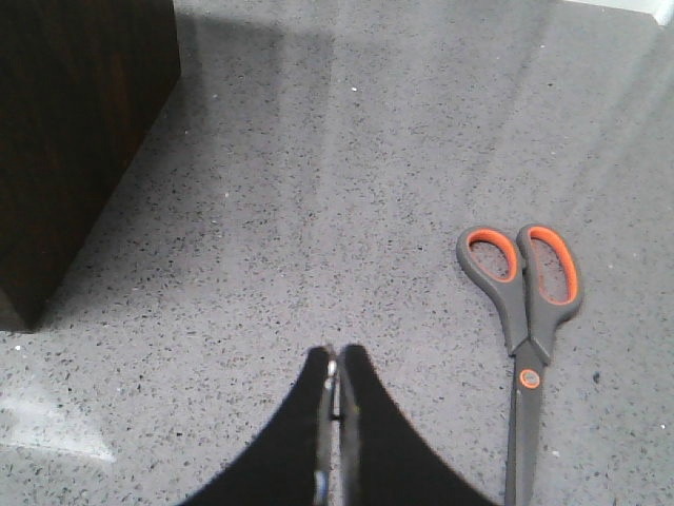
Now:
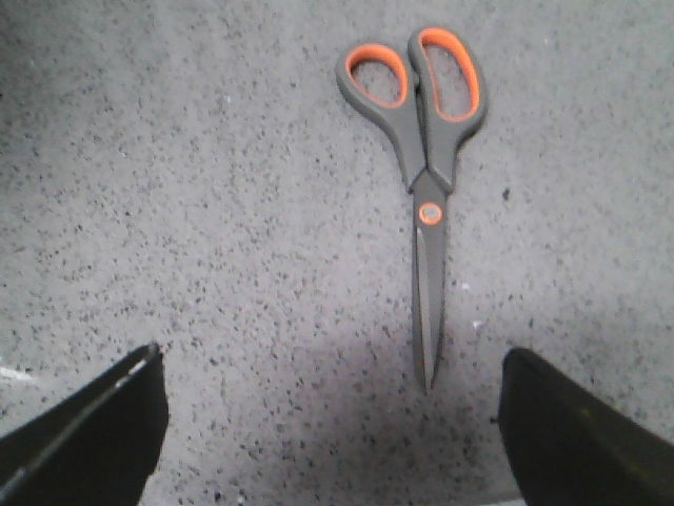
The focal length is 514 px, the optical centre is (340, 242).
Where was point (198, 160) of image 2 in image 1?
[338, 292]
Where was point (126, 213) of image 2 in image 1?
[276, 322]
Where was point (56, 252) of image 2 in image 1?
[218, 341]
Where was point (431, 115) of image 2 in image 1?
[535, 295]
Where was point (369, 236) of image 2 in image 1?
[472, 387]
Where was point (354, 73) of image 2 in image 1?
[471, 248]
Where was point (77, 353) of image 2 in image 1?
[219, 430]
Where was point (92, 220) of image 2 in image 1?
[249, 322]
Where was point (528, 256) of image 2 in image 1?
[614, 438]
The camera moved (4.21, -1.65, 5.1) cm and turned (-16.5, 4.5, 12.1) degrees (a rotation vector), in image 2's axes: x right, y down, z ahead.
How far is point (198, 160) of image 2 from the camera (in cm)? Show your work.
Match in image 1: (338, 292)
Lens distortion: small
Corrected for the turn = (338, 292) rotated by (16.5, -4.5, -12.1) degrees = (292, 147)
Disparity in x = 292 - 198 = 94 px
Pixels from centre = 292 - 340 = -48 px
Depth = (focal length · move right - pixels from centre · move ahead) / disparity = (514 · 4.21 - (-48) · 5.1) / 94 = (2163.94 - (-244.8)) / 94 = 2408.74 / 94 = 25.6 cm
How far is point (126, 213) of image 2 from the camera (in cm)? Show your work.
Match in image 1: (276, 322)
Lens distortion: small
Corrected for the turn = (276, 322) rotated by (16.5, -4.5, -12.1) degrees = (238, 190)
Disparity in x = 238 - 126 = 112 px
Pixels from centre = 238 - 340 = -102 px
Depth = (focal length · move right - pixels from centre · move ahead) / disparity = (514 · 4.21 - (-102) · 5.1) / 112 = (2163.94 - (-520.2)) / 112 = 2684.14 / 112 = 24.0 cm
